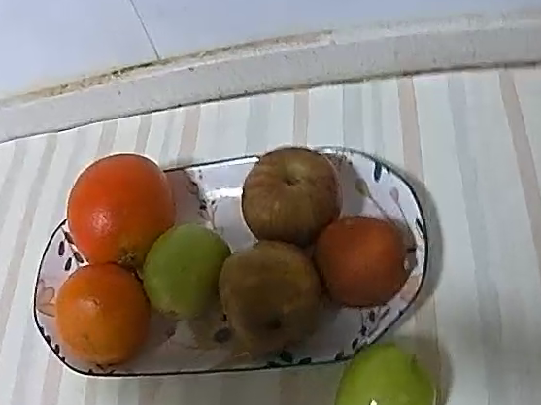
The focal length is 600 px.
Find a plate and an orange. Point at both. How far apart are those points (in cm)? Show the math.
Plate: at (206, 191), depth ≈ 42.7 cm
Orange: at (98, 310), depth ≈ 33.9 cm
Difference across the image ≈ 9.3 cm
Depth difference = 42.7 - 33.9 = 8.8 cm
Straight-line distance = √(difference across the image² + depth difference²) = √(9.3² + 8.8²) = 12.8 cm
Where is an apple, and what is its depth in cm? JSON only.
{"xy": [384, 402], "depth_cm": 29.7}
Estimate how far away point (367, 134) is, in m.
0.444
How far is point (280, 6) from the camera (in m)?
0.425
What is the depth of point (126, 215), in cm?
36.3
